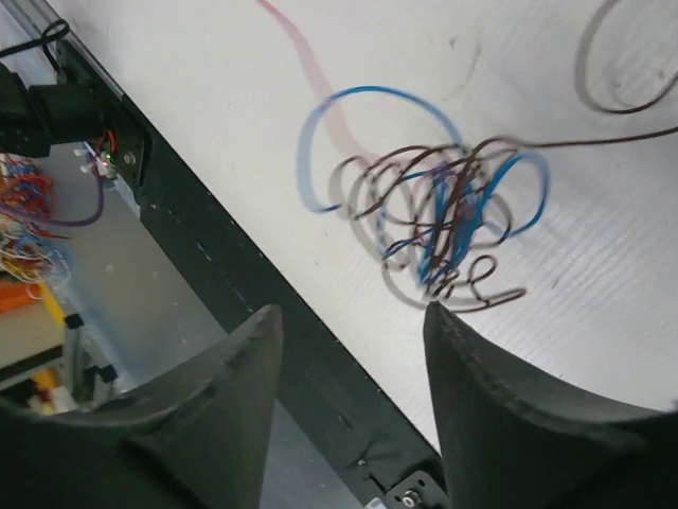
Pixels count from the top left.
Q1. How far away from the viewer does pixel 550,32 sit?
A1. 21.4 centimetres.

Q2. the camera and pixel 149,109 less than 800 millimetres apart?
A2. Yes.

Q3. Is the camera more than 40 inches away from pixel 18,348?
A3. Yes.

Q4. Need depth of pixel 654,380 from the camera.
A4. 22.6 centimetres.

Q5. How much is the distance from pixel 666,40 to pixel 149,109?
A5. 44.2 centimetres.

